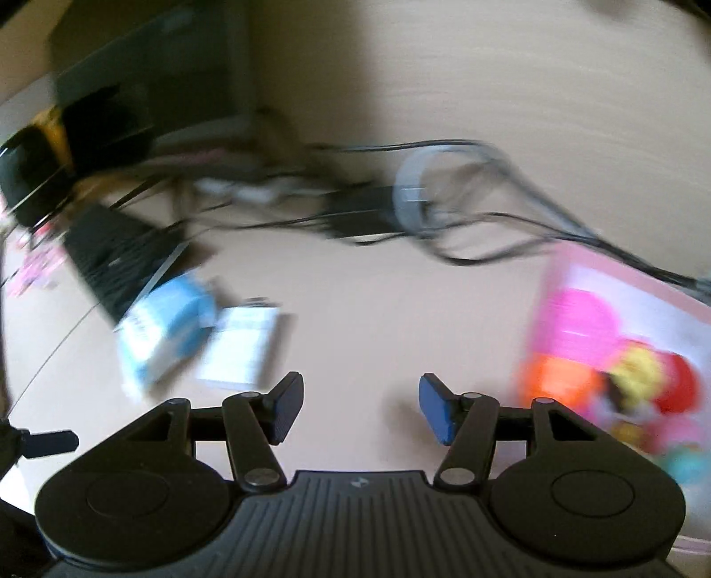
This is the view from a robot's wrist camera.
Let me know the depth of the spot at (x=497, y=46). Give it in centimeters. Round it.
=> 21 cm
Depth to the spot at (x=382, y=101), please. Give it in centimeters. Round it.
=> 31 cm
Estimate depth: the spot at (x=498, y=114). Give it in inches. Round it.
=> 10 in
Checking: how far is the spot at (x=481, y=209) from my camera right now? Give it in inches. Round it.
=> 14 in
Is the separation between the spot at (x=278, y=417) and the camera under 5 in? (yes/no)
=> Yes
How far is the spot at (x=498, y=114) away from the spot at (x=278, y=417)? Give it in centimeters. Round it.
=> 31 cm
